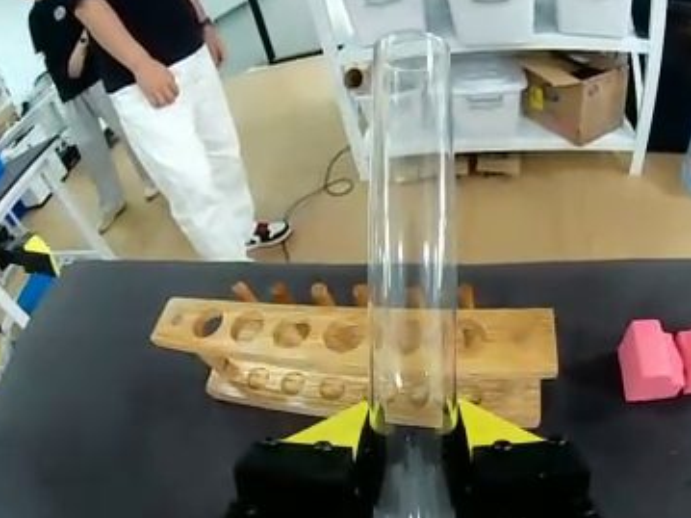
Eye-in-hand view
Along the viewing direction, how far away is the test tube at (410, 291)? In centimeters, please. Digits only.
10
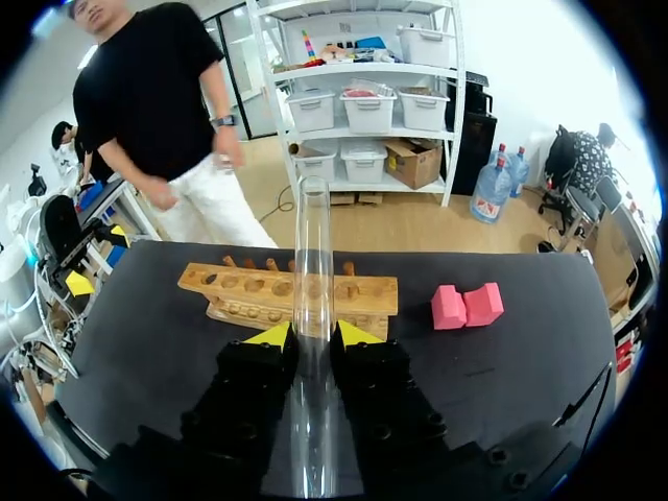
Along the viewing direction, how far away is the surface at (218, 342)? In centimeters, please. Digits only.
25
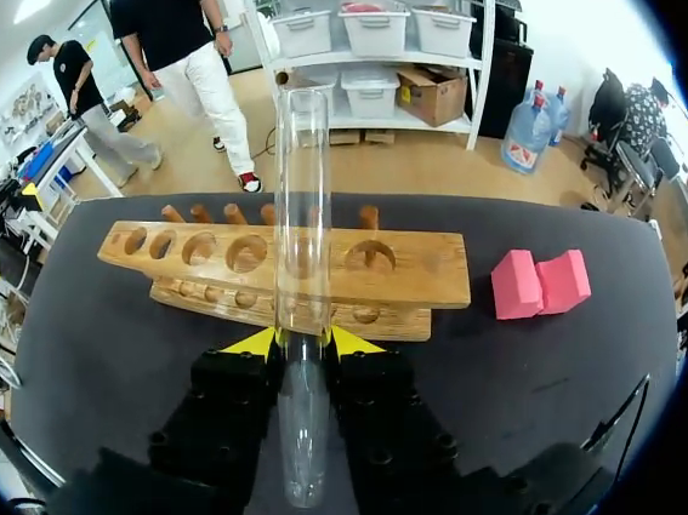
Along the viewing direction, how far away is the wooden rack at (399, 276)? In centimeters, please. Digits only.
11
